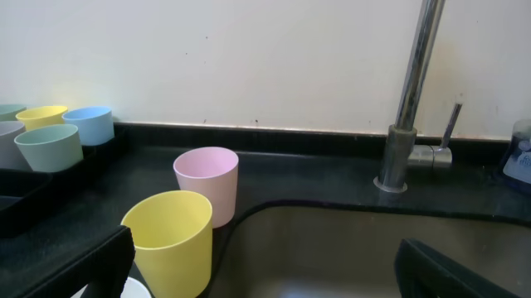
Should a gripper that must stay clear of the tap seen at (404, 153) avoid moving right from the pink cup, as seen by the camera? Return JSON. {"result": "yes"}
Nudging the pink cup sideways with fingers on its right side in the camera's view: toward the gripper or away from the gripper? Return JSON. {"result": "away from the gripper"}
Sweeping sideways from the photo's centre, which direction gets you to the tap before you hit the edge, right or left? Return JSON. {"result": "right"}
